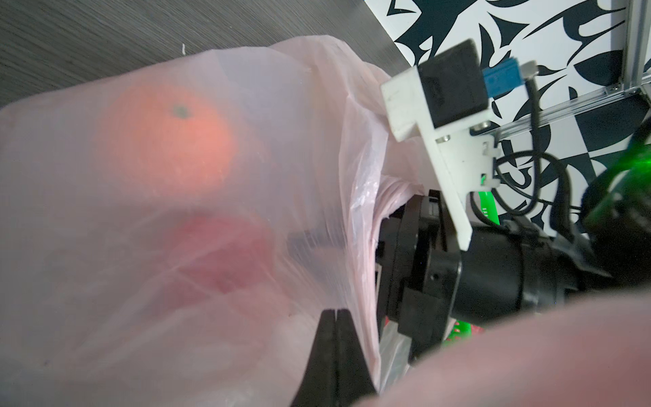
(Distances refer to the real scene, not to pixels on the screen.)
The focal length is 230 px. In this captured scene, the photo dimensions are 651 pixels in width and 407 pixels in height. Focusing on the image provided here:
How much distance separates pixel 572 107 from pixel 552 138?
9.8cm

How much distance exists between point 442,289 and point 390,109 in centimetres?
8.8

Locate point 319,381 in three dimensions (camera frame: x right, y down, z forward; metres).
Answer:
(-0.004, 0.047, 0.062)

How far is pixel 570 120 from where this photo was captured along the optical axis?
28.53 inches

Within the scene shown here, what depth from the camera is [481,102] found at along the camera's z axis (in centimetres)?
10.5

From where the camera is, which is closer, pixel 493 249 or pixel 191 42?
pixel 493 249

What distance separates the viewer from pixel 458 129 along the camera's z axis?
0.363ft

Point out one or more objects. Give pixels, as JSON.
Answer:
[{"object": "red-pink fruit", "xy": [225, 253]}]

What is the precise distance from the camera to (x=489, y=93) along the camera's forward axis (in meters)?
0.11

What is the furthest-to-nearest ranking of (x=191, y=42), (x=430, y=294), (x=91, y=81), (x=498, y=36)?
1. (x=498, y=36)
2. (x=191, y=42)
3. (x=91, y=81)
4. (x=430, y=294)

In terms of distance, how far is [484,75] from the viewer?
110mm

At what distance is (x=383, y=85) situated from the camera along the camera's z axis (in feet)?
0.39

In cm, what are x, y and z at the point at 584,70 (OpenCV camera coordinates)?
(70.1, -32.4, 63.3)

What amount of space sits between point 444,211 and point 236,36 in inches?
10.05

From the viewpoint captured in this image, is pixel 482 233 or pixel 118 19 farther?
pixel 118 19

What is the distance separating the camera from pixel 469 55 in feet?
0.34

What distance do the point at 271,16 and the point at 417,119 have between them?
0.867 ft

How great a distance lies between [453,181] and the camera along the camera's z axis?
121mm
